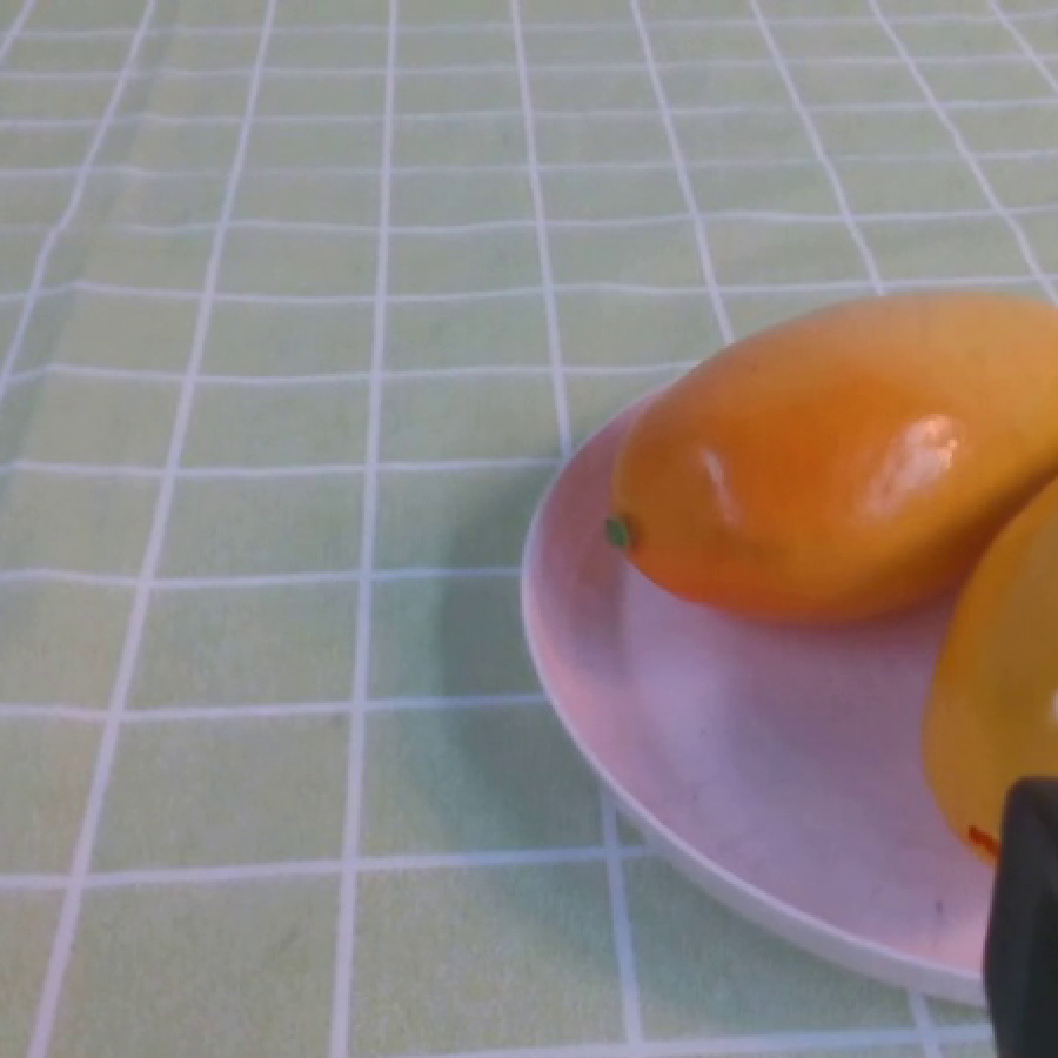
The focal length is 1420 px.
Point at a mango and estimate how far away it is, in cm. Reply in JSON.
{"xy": [821, 476], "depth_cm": 27.6}
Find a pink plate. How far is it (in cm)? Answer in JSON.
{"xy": [753, 746], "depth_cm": 28.4}
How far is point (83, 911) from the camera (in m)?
0.26
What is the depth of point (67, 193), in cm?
45.7
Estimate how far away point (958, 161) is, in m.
0.48
